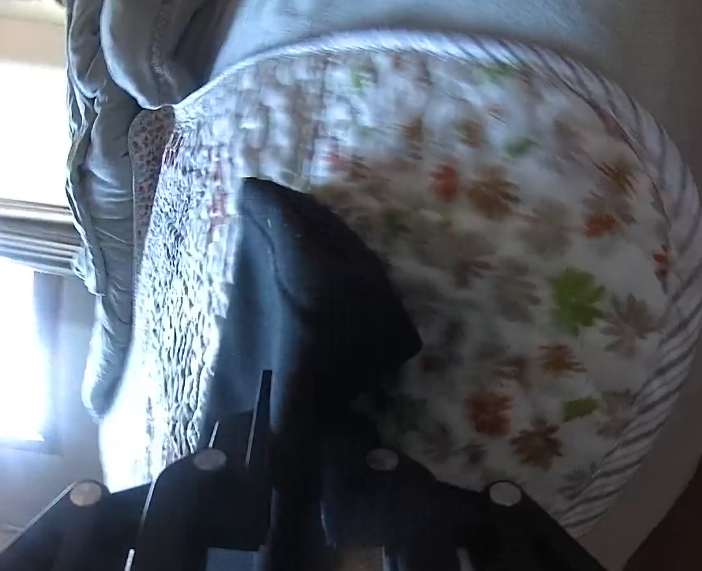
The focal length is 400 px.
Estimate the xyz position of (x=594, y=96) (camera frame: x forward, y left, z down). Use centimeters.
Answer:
(7.8, -6.2, -4.6)

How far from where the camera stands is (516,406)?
9.5 cm

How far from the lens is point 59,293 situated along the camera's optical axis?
1.831 meters

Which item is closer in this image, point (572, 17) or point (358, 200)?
point (572, 17)

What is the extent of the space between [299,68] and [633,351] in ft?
0.636

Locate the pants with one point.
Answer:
[311,282]

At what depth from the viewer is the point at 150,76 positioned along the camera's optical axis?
1.434ft

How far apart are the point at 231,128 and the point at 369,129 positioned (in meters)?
0.167

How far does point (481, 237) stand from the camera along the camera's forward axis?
4.05 inches

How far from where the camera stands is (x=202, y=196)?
1.115 ft

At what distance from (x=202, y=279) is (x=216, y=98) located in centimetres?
17.6

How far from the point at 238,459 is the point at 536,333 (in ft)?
0.249

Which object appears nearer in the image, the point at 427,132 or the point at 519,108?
the point at 519,108

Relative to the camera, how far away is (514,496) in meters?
0.068

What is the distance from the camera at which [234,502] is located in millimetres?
68

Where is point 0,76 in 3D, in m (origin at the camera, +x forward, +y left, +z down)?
(1.292, 1.820, -1.159)

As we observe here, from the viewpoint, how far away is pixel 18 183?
4.864ft

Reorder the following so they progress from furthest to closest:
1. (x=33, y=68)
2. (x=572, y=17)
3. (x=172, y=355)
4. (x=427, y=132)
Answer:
(x=33, y=68)
(x=172, y=355)
(x=427, y=132)
(x=572, y=17)
